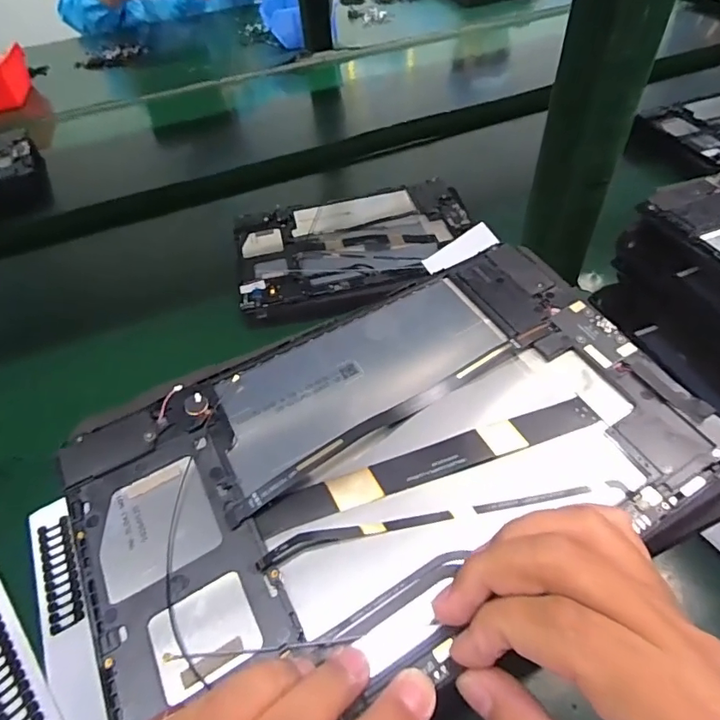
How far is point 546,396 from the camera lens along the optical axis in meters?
0.216

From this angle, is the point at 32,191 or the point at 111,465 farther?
the point at 32,191

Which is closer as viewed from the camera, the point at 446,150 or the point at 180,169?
the point at 446,150

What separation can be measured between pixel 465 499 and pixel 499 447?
2.7cm

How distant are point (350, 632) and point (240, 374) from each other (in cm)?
11.7

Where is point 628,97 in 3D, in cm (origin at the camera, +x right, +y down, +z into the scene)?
(17.8, -17.4, 31.7)

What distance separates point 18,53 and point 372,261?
807 mm

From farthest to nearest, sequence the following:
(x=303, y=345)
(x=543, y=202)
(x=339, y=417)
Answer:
(x=543, y=202) → (x=303, y=345) → (x=339, y=417)

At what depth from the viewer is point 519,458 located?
200 millimetres

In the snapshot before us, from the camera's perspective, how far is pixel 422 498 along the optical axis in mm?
193

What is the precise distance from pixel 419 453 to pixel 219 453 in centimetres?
8.2

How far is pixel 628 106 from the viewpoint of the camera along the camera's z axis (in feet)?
1.058

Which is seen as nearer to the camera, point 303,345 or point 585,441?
point 585,441

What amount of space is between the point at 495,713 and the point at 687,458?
0.119 m

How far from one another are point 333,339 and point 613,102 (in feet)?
0.819

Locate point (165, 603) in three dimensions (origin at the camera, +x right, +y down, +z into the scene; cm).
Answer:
(-6.6, 8.3, 17.6)

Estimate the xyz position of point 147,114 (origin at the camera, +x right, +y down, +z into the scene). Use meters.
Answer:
(-0.427, -0.496, 0.992)

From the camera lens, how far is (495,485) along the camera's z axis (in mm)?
194

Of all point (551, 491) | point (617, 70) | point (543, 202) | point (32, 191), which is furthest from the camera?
point (32, 191)

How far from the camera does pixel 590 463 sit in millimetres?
197

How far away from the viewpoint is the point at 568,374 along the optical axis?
0.728 feet

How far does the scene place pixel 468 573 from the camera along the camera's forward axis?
15.5 cm

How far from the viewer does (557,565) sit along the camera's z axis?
143 mm
